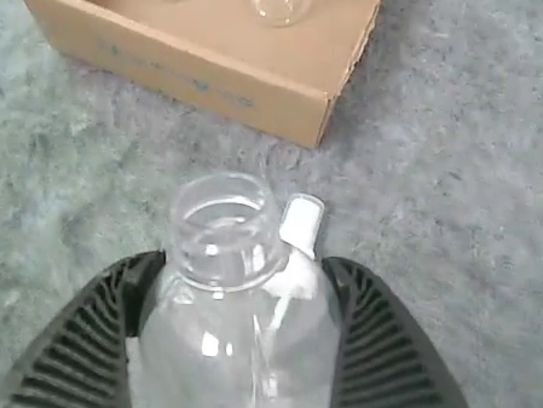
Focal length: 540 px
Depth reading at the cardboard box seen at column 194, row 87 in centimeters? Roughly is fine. 27
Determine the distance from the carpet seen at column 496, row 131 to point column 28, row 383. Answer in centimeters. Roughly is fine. 26
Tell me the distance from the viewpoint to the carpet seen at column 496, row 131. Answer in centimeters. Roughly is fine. 29
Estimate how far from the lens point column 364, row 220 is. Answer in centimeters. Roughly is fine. 27
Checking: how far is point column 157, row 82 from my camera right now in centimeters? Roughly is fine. 28
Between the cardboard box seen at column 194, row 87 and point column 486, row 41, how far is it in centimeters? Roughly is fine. 17
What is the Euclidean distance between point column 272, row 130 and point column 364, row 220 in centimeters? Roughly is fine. 6
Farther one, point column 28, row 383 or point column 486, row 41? point column 486, row 41
